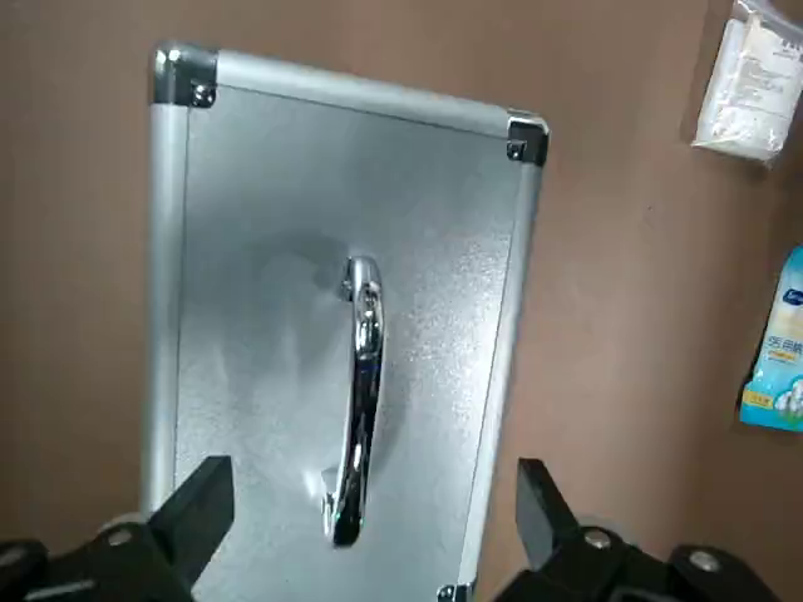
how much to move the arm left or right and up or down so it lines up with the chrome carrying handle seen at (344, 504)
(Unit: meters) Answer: left: 0.011 and down: 0.015
